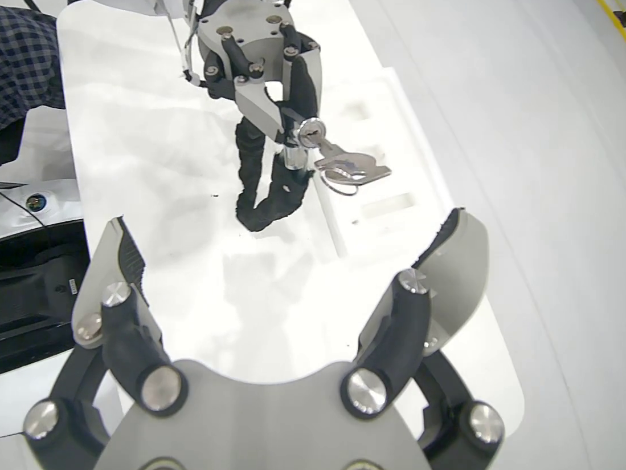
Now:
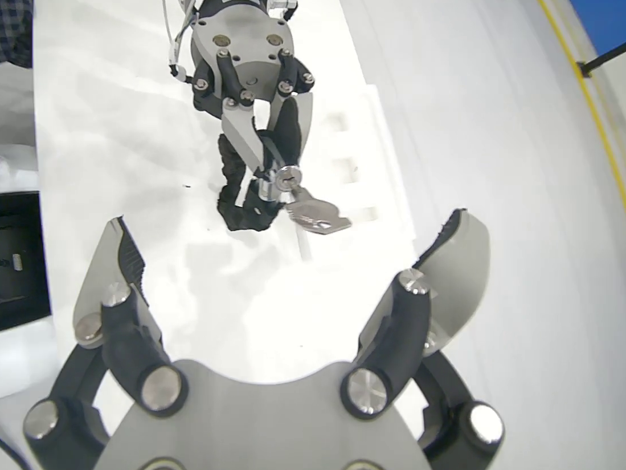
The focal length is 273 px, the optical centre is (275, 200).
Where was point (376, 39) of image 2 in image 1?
[391, 25]
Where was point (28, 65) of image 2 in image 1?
[63, 106]
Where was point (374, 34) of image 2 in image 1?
[388, 20]
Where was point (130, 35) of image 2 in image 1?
[147, 61]
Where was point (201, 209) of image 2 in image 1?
[231, 216]
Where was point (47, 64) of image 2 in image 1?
[77, 99]
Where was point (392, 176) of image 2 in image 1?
[424, 158]
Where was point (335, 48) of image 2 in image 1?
[345, 38]
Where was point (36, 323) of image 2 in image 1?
hidden
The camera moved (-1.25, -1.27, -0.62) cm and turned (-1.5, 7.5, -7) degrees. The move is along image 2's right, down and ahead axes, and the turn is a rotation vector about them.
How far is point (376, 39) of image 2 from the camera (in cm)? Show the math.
In image 1: (391, 25)
Lens distortion: too large to triangulate
Depth by eye ≈ 140.6 cm
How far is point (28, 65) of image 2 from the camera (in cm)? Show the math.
In image 1: (63, 106)
Lens distortion: too large to triangulate
Depth by eye ≈ 47.6 cm
